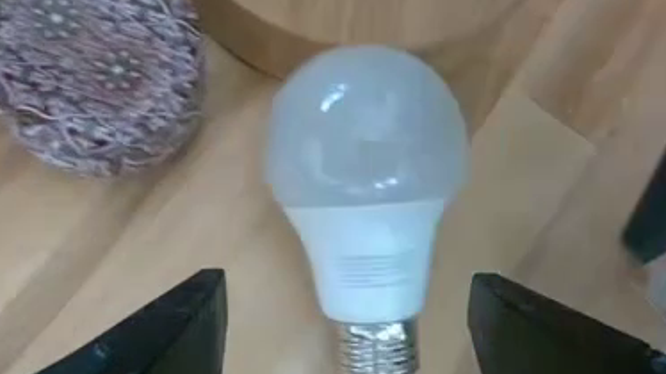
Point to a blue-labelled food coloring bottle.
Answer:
No blue-labelled food coloring bottle in view
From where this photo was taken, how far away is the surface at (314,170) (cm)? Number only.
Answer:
16.1
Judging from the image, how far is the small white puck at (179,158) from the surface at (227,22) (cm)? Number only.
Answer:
Not in the image
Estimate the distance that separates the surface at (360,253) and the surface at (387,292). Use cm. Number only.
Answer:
1.4
